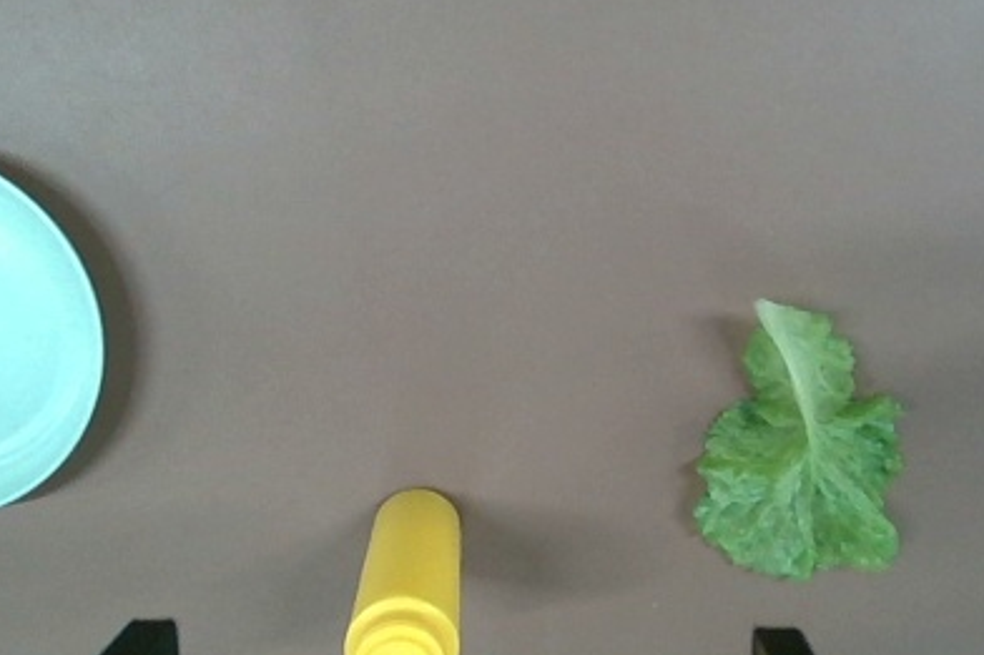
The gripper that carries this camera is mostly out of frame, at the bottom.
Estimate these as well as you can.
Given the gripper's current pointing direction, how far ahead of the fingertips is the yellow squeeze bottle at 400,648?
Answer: About 21.8 centimeters along the axis.
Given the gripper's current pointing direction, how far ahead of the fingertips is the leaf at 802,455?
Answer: About 34.1 centimeters along the axis.
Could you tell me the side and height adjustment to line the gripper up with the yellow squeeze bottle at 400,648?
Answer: Adjust 4.3 centimeters to the left and 10.9 centimeters down.
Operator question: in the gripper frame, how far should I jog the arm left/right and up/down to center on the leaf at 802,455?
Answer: Aligning the claw with the leaf at 802,455 in the gripper frame takes 15.3 centimeters to the right and 6.5 centimeters down.
